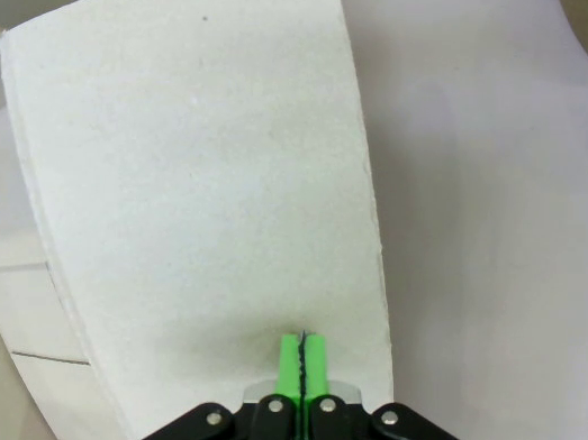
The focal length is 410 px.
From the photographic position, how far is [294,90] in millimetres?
108

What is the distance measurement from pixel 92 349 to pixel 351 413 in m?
0.110

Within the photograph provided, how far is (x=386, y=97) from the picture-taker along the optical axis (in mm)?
190

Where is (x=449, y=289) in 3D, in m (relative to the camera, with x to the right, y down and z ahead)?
(0.088, 0.038, 0.212)

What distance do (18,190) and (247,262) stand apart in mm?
236

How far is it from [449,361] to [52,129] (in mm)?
240

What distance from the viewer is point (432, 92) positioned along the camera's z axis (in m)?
0.185

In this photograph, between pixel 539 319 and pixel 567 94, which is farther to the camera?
pixel 539 319

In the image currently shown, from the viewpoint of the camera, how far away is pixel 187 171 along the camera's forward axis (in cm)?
11.6

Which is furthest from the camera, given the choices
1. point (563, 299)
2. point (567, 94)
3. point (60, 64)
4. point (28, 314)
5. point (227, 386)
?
point (28, 314)

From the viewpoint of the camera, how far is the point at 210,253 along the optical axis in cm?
12.3

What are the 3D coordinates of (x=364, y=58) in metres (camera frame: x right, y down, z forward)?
(0.035, -0.080, 0.186)

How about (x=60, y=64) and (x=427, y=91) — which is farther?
(x=427, y=91)

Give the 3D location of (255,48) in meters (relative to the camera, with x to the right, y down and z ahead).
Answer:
(-0.010, -0.048, 0.105)

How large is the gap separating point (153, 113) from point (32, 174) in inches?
2.25

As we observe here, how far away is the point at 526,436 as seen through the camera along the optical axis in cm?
22.9

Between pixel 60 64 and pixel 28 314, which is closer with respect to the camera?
pixel 60 64

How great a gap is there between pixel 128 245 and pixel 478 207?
168 millimetres

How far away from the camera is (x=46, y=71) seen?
0.109 metres

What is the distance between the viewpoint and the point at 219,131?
0.368ft

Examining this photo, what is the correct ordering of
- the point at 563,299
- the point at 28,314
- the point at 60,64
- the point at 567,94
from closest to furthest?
1. the point at 60,64
2. the point at 567,94
3. the point at 563,299
4. the point at 28,314

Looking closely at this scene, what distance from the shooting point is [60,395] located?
12.57 inches

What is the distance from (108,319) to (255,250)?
0.065 meters
